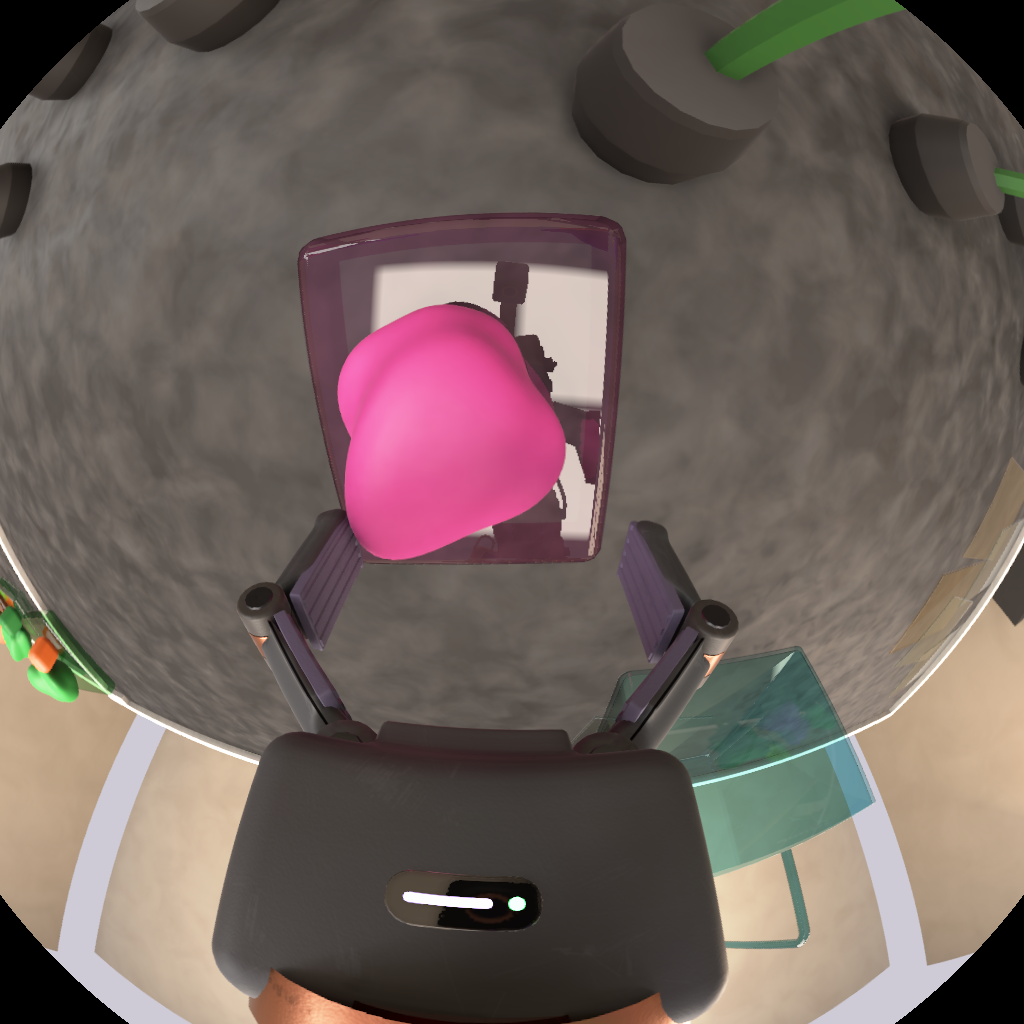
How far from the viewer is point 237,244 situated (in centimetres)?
12.2

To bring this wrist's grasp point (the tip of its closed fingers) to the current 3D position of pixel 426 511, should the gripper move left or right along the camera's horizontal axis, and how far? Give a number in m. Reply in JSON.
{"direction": "left", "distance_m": 0.018}

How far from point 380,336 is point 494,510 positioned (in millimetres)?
68

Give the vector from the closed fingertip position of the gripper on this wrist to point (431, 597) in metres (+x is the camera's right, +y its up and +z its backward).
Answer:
(-0.044, -0.044, -0.104)

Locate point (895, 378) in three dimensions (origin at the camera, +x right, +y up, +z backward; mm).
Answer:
(252, 88, -152)

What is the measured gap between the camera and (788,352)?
15.4cm

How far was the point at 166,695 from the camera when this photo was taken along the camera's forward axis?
387 mm

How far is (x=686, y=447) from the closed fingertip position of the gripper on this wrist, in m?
0.12

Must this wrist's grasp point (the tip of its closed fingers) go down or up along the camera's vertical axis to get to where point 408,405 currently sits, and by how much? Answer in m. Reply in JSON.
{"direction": "up", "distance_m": 0.038}

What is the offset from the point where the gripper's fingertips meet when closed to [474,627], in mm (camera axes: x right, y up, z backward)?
(-18, -68, -120)

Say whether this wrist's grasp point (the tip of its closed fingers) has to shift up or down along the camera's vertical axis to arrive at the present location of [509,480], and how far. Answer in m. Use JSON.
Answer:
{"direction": "up", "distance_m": 0.021}

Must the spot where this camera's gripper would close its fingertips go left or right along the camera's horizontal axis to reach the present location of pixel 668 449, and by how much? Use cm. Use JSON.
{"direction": "right", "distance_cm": 8.8}

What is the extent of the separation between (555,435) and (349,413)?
6.8cm

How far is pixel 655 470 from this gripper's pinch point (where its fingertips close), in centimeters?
10.6

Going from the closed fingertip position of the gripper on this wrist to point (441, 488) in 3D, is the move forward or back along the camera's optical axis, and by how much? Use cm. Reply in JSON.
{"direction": "back", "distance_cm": 2.6}

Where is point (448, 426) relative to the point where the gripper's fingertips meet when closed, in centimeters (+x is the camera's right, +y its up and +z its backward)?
(-0.9, 3.4, 3.6)

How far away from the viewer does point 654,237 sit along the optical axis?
0.427 ft

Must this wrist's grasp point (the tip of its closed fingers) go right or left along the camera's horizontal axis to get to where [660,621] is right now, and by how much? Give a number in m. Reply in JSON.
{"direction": "right", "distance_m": 0.050}

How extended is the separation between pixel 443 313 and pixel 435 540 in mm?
74

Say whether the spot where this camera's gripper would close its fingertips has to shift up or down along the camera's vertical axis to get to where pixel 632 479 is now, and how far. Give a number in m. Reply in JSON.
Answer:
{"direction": "up", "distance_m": 0.028}
